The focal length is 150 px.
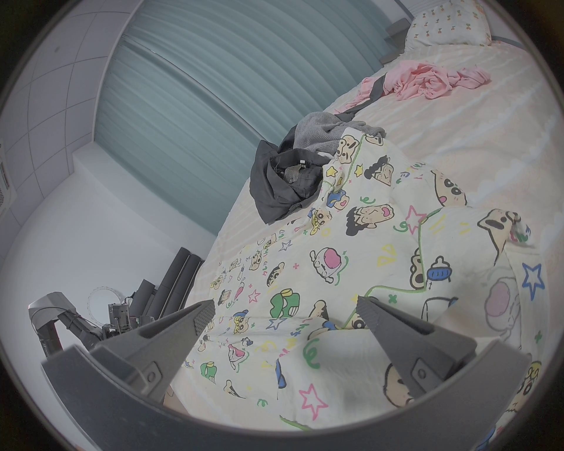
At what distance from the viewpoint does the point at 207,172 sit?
1.644 metres

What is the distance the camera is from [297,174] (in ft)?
0.982

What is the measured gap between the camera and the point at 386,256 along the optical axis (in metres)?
0.122

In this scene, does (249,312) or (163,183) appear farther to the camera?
(163,183)

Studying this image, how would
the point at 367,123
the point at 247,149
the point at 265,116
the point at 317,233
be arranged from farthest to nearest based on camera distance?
the point at 247,149, the point at 265,116, the point at 367,123, the point at 317,233

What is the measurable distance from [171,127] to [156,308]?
2029mm

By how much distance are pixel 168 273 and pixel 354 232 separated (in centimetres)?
219.9

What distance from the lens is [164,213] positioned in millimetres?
1900

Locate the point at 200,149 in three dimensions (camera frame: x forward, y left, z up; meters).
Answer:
(1.447, 0.896, 0.840)

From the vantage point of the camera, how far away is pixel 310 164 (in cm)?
32.9

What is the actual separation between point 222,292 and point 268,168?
1.058ft

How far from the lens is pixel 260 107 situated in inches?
44.91

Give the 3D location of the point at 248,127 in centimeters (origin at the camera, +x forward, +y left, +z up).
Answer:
(127.2, 31.4, 93.0)

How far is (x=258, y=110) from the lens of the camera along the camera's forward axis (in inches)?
45.66

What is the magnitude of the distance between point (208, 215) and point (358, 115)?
219.0 cm

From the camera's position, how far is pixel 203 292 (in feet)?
1.551

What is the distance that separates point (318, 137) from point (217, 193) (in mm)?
1804

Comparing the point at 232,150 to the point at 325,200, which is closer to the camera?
the point at 325,200

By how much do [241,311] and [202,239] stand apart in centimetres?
231.6

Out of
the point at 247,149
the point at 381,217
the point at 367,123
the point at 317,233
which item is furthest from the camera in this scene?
the point at 247,149

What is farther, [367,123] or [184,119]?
[184,119]

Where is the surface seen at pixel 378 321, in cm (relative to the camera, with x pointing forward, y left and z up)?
(6.5, -5.2, -5.1)

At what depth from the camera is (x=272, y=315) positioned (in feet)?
0.612
